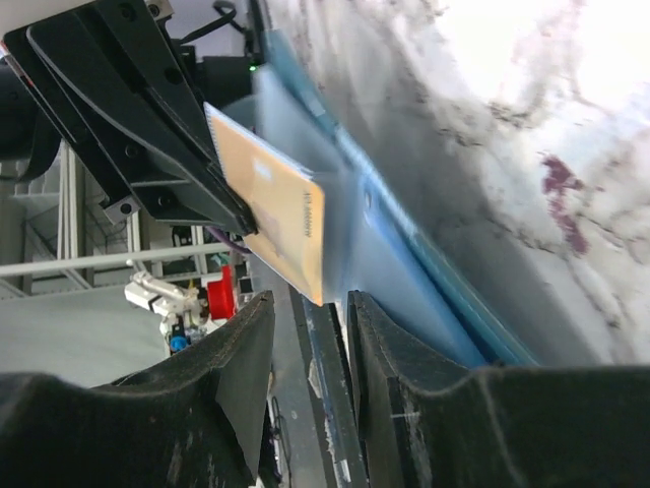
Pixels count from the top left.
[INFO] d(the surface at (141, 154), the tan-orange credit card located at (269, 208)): 92mm
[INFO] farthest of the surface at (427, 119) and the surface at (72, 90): The surface at (72, 90)
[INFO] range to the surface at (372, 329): 101mm
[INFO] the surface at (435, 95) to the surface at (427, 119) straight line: 10mm
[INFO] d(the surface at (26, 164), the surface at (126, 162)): 91mm
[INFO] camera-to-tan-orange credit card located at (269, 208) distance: 157mm
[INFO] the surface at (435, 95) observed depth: 143mm
